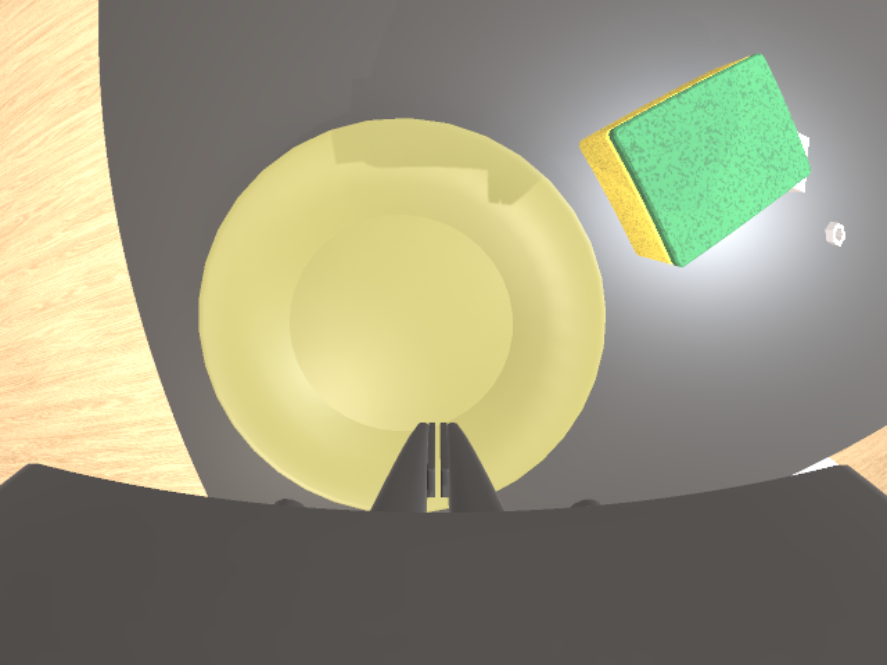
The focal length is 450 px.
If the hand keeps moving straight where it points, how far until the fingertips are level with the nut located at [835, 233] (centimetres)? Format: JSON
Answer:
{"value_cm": 11.2}
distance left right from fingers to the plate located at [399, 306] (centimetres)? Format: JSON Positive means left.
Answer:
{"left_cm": 1.7}
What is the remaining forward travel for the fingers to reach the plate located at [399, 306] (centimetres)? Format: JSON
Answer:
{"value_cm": 10.3}
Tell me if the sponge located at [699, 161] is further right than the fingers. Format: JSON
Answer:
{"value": true}
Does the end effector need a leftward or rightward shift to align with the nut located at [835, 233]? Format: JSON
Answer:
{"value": "right"}
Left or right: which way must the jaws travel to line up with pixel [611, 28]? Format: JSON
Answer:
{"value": "right"}
